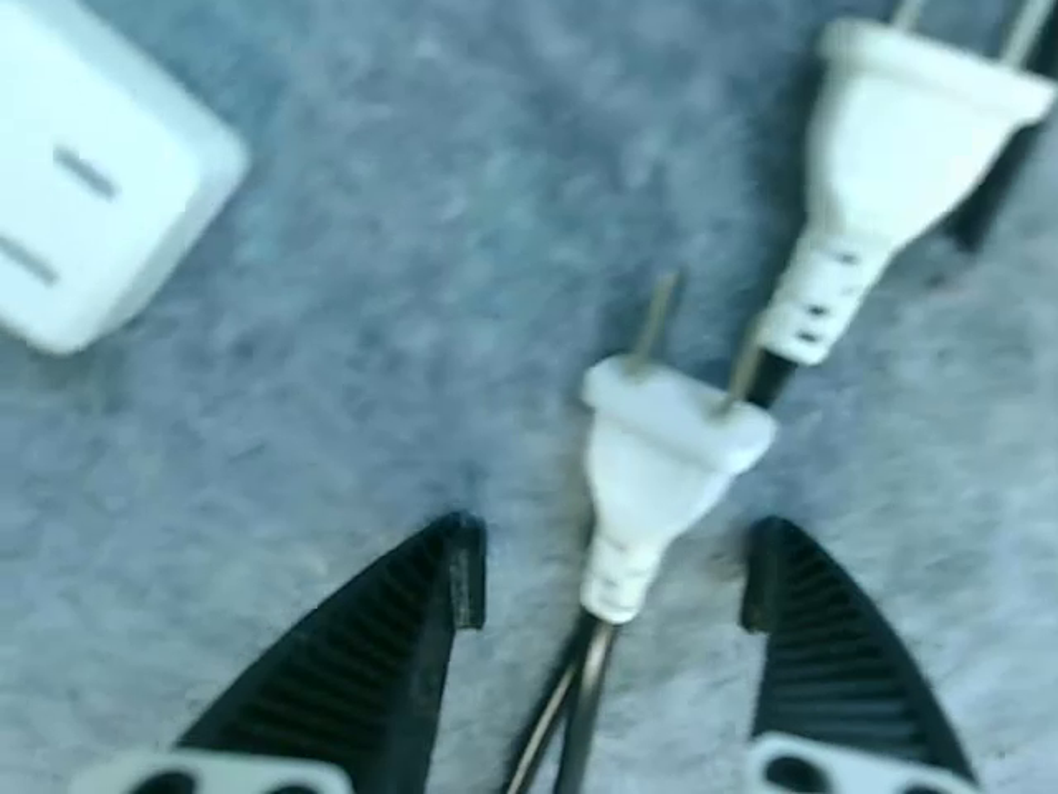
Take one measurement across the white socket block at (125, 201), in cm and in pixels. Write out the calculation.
Real span ≈ 3.3 cm
Edges: (125, 40), (125, 321)
Span in pixels = 321 - 40 = 281 px
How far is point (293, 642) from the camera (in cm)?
9.0
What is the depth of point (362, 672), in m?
0.091
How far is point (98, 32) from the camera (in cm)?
8.2
